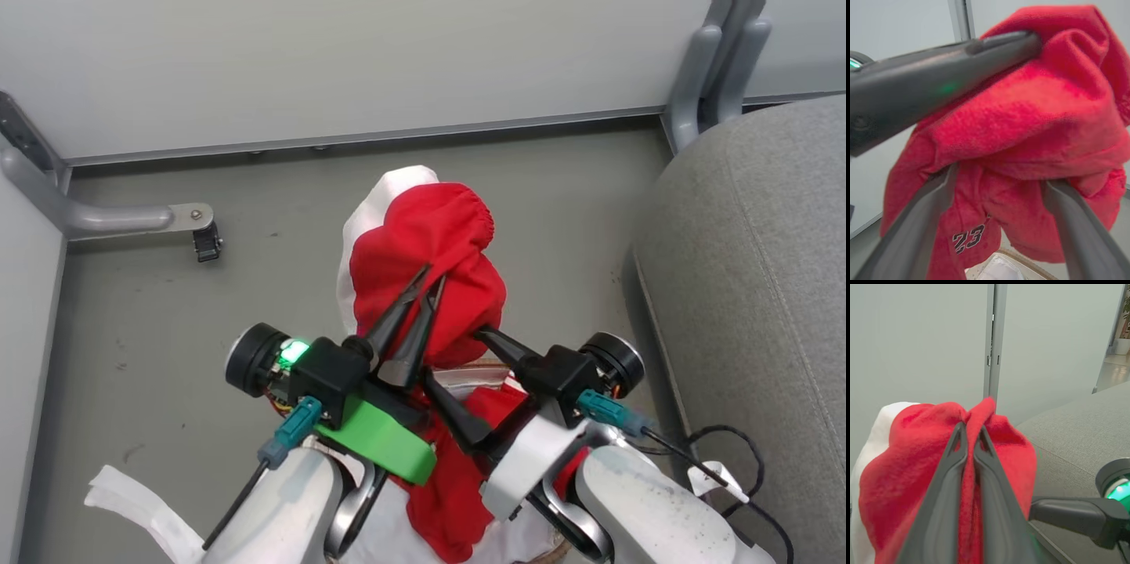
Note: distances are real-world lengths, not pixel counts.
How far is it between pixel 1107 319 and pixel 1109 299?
10.9 centimetres

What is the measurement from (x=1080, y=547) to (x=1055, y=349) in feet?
2.65

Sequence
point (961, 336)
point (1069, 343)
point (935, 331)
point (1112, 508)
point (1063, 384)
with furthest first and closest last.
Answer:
point (1063, 384), point (1069, 343), point (961, 336), point (935, 331), point (1112, 508)

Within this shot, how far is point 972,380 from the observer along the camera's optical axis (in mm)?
694

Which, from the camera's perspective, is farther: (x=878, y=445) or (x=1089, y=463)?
(x=1089, y=463)

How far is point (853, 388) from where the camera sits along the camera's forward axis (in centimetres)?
44.0

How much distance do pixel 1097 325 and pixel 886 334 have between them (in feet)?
3.71

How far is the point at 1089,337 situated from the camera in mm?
1094

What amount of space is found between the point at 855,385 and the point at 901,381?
0.12 meters

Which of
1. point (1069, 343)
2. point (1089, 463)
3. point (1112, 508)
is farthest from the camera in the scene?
point (1069, 343)

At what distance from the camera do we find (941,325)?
0.53m

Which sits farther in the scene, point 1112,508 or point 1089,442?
point 1089,442

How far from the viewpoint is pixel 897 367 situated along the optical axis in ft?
1.63

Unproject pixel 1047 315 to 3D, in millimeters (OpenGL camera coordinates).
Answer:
(240, 455, -807)

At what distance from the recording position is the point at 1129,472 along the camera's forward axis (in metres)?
0.15

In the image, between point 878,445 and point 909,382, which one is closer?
point 878,445

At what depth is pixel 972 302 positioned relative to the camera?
0.57 m

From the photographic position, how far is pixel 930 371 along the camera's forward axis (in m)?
0.57

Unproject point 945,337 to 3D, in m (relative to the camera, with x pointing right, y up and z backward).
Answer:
(-0.136, 0.267, -0.558)

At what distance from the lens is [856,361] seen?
0.42 metres

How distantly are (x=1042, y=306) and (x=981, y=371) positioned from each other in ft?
1.20

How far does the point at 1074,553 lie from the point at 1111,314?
1279mm

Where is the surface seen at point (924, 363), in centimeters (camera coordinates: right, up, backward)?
(-19.7, 18.5, -54.5)
